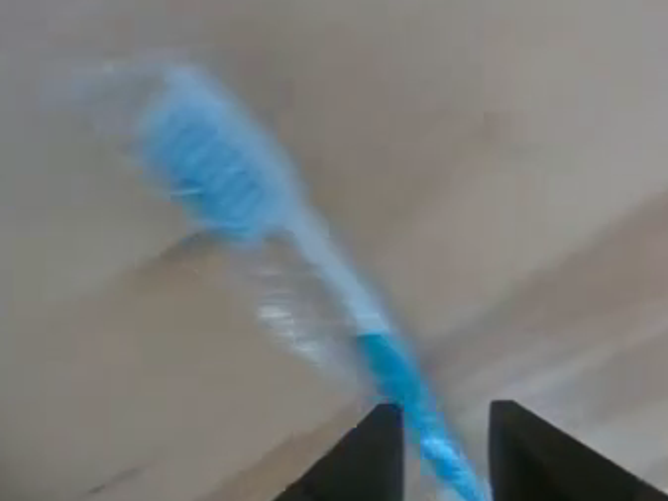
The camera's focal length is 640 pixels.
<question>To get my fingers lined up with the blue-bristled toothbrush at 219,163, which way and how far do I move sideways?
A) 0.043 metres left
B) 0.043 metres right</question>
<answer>A</answer>
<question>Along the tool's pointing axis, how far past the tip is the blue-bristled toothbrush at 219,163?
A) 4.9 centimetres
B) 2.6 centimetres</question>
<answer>B</answer>
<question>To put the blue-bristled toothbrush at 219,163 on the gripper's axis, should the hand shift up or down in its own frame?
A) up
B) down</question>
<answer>A</answer>
